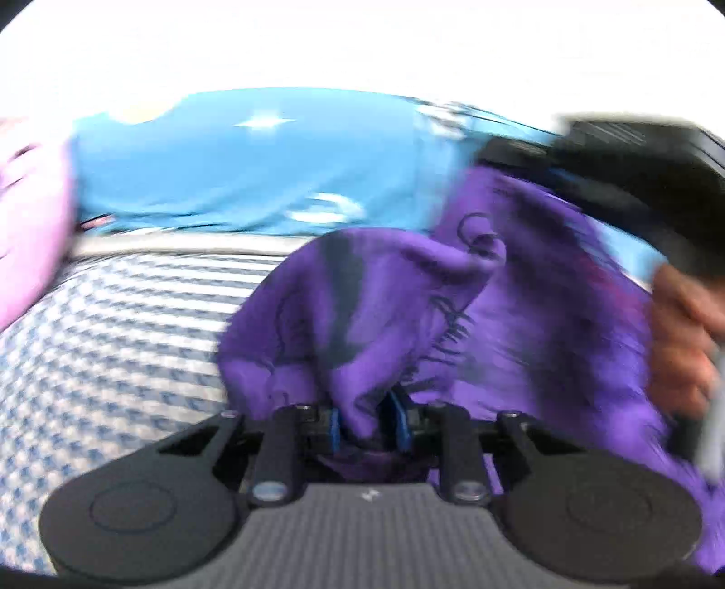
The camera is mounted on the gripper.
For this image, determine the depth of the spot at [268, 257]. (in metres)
0.337m from the camera.
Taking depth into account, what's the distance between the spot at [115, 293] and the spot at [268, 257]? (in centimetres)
Roughly 17.2cm in a straight line.
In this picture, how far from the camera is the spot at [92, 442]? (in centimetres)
17.3cm or so.
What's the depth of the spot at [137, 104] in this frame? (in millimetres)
Close to 305mm.
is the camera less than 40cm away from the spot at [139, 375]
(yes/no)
Yes
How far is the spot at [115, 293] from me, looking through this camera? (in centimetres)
The spot at [115, 293] sits about 27.7cm away.
